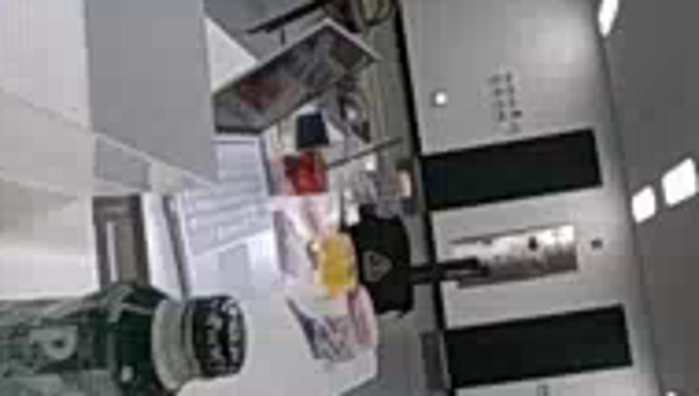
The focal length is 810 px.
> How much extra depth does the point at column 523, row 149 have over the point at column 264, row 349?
6.47 m
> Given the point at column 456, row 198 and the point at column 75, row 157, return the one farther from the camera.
the point at column 456, row 198
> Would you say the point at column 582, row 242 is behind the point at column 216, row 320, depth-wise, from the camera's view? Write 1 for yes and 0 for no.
1
